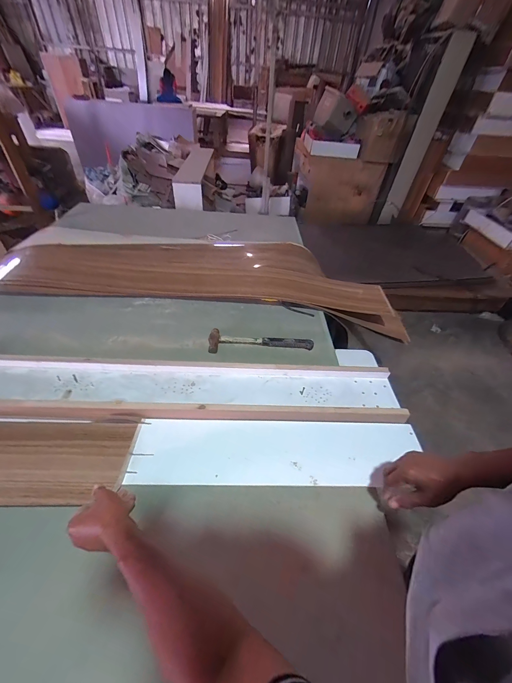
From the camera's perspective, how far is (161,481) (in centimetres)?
54.0

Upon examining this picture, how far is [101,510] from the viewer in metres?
0.430

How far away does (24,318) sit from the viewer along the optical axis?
869 mm

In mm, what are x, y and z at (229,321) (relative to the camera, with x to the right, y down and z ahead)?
(-91, -68, 926)

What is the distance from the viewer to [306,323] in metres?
0.934

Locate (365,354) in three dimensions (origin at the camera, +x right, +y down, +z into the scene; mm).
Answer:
(333, 40, 816)

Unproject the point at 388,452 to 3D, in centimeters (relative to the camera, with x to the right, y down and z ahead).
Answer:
(30.2, 25.2, 61.3)

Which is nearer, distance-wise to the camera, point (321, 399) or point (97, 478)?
point (97, 478)

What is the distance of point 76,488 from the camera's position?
0.504 meters

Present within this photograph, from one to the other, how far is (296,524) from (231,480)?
0.149 meters

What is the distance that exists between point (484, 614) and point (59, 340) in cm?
100.8

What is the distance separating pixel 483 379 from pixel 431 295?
77.8 centimetres

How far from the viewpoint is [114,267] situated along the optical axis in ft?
3.438

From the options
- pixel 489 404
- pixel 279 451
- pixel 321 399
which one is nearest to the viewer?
pixel 279 451

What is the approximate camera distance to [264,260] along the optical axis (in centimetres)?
113.6

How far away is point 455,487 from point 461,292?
2.489m

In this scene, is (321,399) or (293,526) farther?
(321,399)

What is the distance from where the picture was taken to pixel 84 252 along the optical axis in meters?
1.109

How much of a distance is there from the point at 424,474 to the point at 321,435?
216 mm

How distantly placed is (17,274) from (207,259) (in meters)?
0.661

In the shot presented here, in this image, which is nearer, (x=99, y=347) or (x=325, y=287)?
(x=99, y=347)

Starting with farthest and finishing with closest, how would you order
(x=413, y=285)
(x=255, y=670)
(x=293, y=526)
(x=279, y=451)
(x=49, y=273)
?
(x=413, y=285) → (x=49, y=273) → (x=279, y=451) → (x=293, y=526) → (x=255, y=670)

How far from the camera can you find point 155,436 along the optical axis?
605mm
